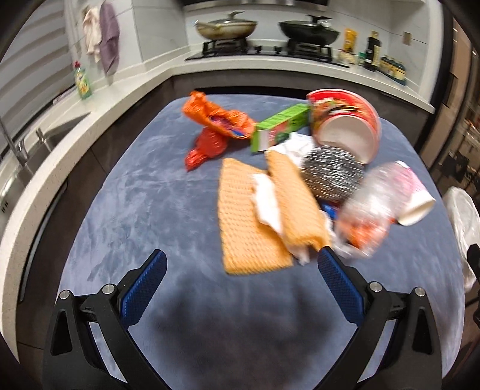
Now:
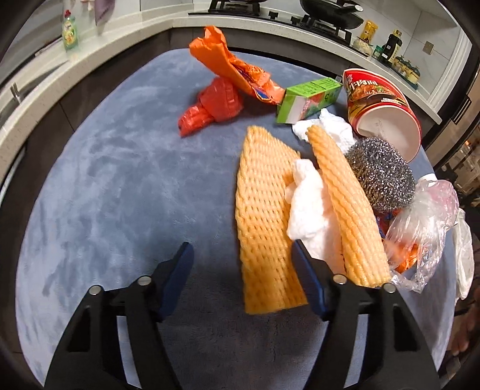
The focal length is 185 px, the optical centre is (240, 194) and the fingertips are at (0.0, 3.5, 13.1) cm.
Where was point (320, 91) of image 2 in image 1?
[284, 120]
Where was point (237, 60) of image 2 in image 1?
[218, 111]
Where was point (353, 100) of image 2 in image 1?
[314, 118]
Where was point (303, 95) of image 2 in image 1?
[266, 128]
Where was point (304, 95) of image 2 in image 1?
[267, 128]
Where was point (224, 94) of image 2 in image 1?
[210, 140]
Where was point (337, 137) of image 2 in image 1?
[296, 153]
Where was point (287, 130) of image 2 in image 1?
[261, 155]
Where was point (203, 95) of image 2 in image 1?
[198, 141]
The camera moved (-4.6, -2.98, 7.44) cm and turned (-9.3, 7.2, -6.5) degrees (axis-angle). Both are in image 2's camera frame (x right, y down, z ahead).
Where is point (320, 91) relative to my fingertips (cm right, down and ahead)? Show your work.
In image 1: (284, 120)
Lens distortion: too large to triangulate
Estimated depth ≈ 18.4 cm
Right of the camera ≈ 9.7 cm
Down from the camera ≈ -12.5 cm
From the fingertips = (right, down, depth) − fingertips = (9.7, -12.5, 18.4) − (0.0, 3.5, 13.1) = (9.7, -16.0, 5.3) cm
Would the fingertips close on that exact spot? no
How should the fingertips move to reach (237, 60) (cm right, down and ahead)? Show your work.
In image 1: (218, 111)
Lens distortion: large, but it mostly cancels out here
Corrected for the turn = (218, 111) rotated by (9.3, -7.2, 6.5) degrees = (203, 66)
Disparity in x = 203 − 237 = -34 px
Pixels from centre = 203 − 240 = -37 px
Depth = (focal length × move right − pixels from centre × move ahead) / disparity = (185 × (-4.6) − (-37) × 7.44) / (-34) = (-851 − (-275.28)) / (-34) = -575.72 / (-34) = 16.9 cm
Right of the camera ≈ -0.3 cm
Down from the camera ≈ -15.2 cm
From the fingertips = (right, down, depth) − fingertips = (-0.3, -15.2, 16.9) − (0.0, 3.5, 13.1) = (-0.3, -18.7, 3.8) cm
Would the fingertips close on that exact spot? no
